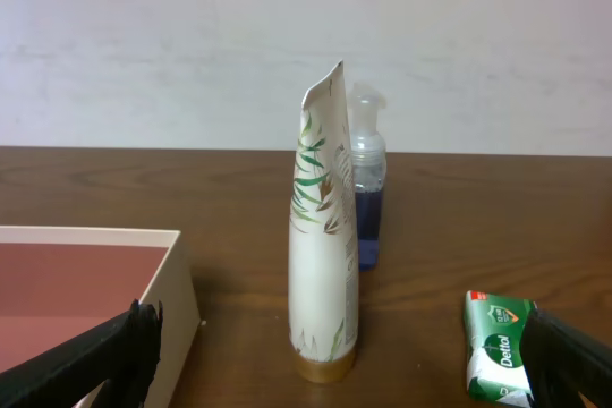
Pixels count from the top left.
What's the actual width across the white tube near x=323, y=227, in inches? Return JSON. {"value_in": 1.5}
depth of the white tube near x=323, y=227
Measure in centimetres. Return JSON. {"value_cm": 19.9}
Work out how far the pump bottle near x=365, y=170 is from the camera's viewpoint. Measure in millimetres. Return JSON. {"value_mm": 320}
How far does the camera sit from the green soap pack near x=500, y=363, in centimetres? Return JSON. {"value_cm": 25.0}
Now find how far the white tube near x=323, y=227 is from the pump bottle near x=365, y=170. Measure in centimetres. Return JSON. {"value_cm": 13.1}
